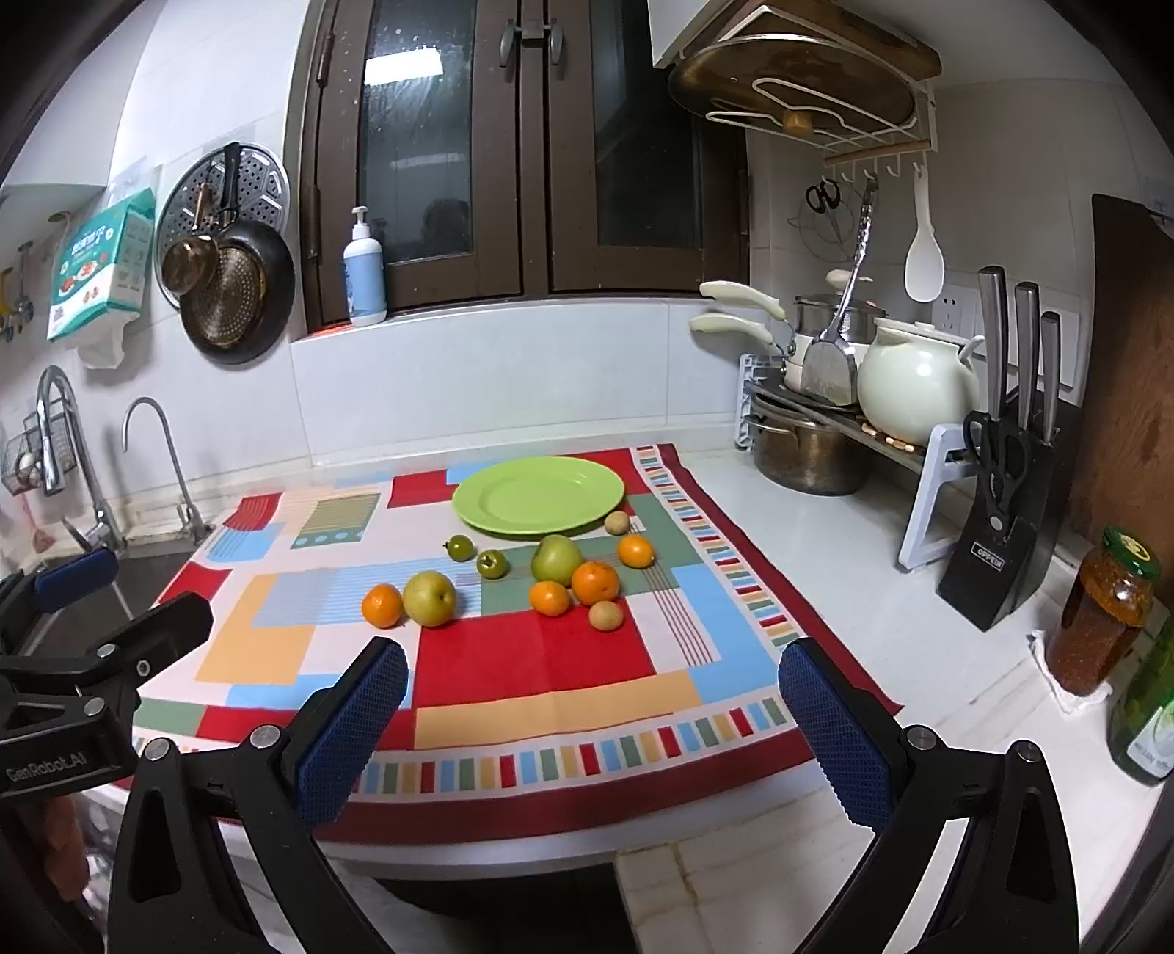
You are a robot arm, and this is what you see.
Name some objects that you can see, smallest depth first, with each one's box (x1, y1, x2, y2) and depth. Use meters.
- patterned tablecloth: [134, 445, 896, 844]; 0.288 m
- green apple: [402, 571, 457, 627]; 0.357 m
- orange fruit: [361, 583, 403, 629]; 0.359 m
- orange fruit: [529, 581, 570, 617]; 0.380 m
- orange fruit: [571, 561, 620, 607]; 0.384 m
- green apple: [531, 534, 583, 586]; 0.407 m
- small green fruit: [475, 550, 510, 580]; 0.438 m
- orange fruit: [617, 534, 655, 569]; 0.443 m
- small green fruit: [445, 534, 476, 562]; 0.462 m
- stainless steel pot: [795, 294, 886, 344]; 0.539 m
- stainless steel pot: [748, 398, 873, 495]; 0.586 m
- green plate: [452, 456, 624, 536]; 0.595 m

